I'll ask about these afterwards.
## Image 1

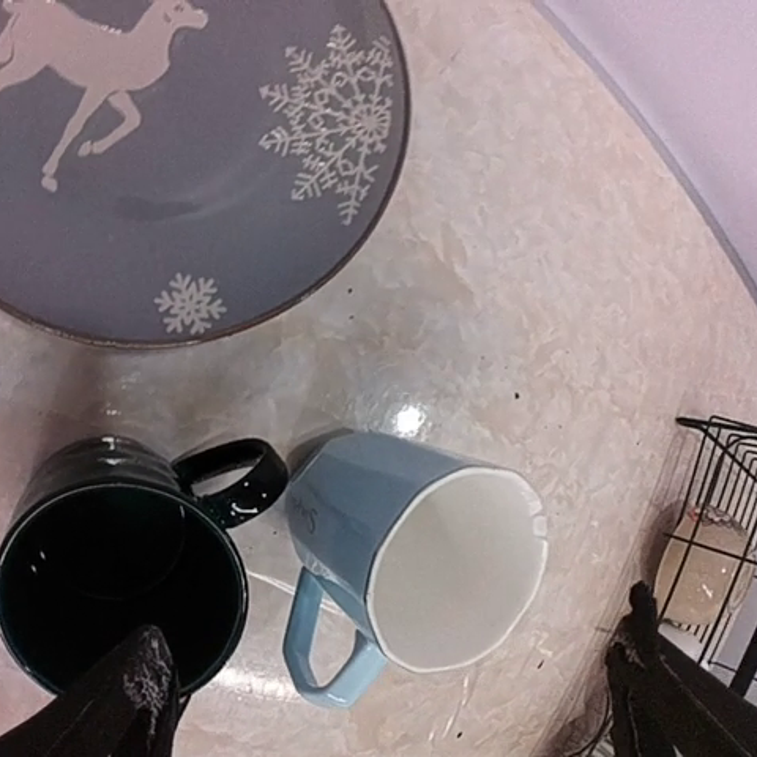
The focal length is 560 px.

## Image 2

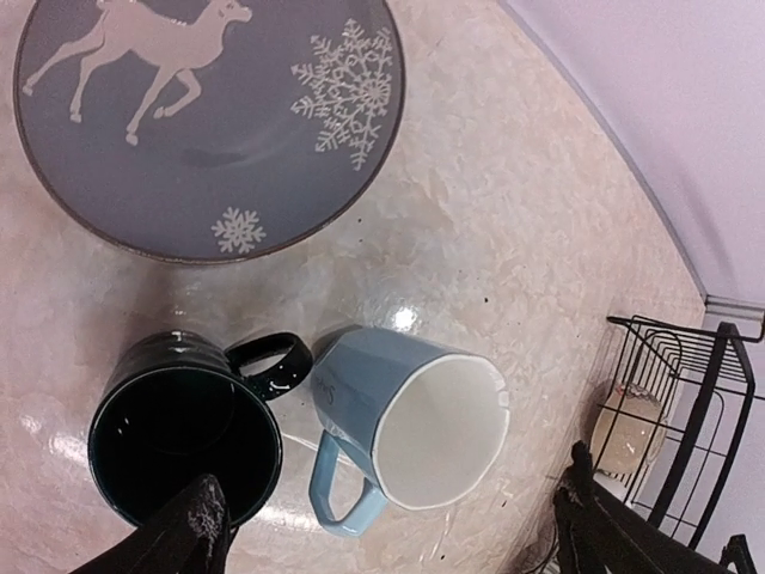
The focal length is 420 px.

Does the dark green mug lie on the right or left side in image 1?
Left.

